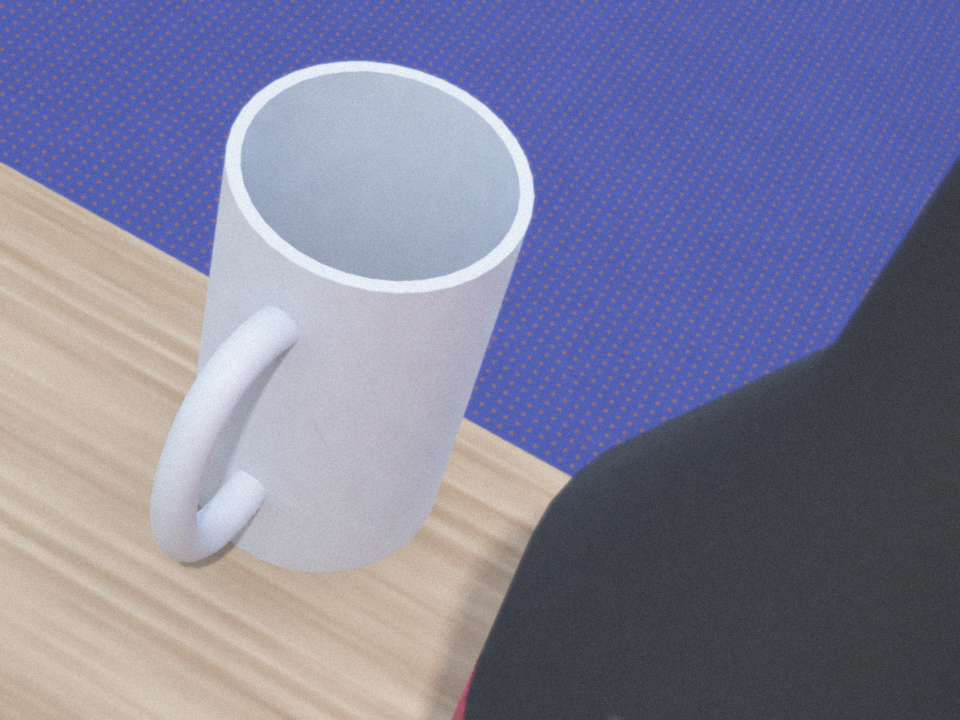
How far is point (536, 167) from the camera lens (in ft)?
5.684

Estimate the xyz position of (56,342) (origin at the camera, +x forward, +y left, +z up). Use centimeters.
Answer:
(47.1, 11.2, 0.5)

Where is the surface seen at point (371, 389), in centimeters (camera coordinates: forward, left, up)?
(38.5, 2.3, -0.6)

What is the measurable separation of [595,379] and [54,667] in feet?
3.906

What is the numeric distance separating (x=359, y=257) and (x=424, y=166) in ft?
0.130

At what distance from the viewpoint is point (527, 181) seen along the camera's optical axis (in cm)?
38.5

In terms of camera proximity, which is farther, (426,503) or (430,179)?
(426,503)

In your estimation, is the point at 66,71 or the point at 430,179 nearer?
the point at 430,179

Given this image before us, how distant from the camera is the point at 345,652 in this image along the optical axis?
0.434 metres

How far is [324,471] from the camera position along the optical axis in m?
0.409

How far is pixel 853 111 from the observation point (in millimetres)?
1877

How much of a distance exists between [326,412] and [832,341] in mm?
1333

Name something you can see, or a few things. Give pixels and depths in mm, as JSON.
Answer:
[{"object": "mug", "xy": [331, 336], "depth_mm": 371}]

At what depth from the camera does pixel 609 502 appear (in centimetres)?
22.6

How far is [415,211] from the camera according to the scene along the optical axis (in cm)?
42.8

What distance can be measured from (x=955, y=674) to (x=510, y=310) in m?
1.422

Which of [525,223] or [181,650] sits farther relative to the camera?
[181,650]

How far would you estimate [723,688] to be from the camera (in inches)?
8.04
